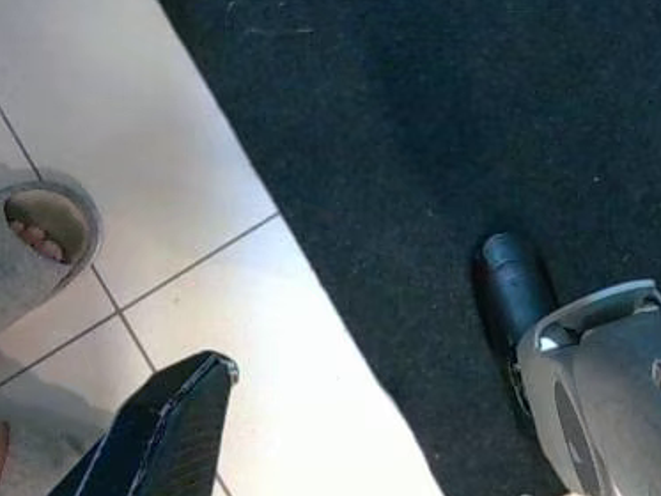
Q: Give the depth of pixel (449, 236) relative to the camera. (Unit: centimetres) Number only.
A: 62.5
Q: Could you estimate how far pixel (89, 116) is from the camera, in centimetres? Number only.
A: 67.1
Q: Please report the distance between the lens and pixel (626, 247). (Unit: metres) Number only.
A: 0.605
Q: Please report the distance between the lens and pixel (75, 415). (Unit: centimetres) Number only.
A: 67.1
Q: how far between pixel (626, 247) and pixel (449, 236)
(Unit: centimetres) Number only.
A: 15.5
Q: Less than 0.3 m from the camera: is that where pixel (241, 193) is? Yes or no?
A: no
